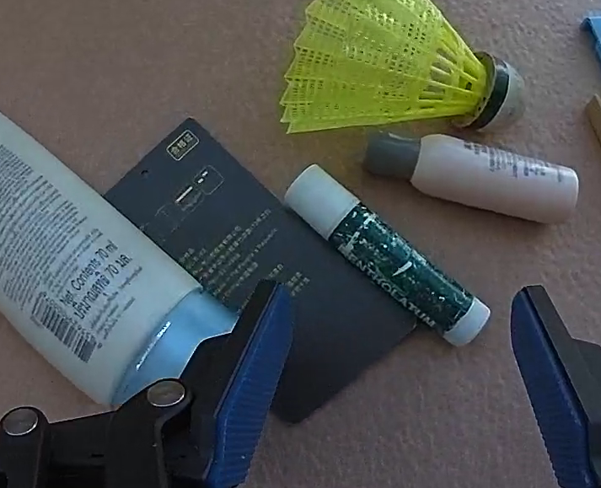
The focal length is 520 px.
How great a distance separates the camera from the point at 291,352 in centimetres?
15.4

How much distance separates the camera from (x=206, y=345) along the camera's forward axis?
0.325 feet

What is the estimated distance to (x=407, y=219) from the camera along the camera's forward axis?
0.17 meters

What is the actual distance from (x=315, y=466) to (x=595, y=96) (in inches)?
6.56

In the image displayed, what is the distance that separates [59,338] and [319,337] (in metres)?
0.07

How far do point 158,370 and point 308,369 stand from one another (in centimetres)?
4.7

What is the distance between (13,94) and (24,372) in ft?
0.32

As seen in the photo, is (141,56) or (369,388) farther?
(141,56)

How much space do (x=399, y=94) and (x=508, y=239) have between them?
6.4 cm

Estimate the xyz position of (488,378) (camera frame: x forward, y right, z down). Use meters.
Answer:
(0.155, 0.058, 0.045)

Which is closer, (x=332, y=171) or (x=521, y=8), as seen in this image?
(x=332, y=171)

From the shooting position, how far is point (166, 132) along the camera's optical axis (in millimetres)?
169

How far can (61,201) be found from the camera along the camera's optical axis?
136 millimetres

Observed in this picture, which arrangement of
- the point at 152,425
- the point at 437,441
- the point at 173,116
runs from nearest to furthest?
the point at 152,425
the point at 437,441
the point at 173,116

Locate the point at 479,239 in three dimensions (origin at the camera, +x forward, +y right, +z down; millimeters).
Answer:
(165, 59, -1)

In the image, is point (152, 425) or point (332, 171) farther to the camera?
point (332, 171)

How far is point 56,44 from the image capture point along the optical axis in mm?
175

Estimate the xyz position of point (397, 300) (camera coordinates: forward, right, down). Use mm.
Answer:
(156, 29, 17)

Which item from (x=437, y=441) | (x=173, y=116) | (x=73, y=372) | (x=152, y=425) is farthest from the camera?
(x=173, y=116)

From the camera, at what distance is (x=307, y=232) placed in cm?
16.1

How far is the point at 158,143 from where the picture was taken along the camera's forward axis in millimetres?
167

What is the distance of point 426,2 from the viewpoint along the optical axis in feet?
0.44

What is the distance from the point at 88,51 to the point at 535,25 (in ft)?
0.60
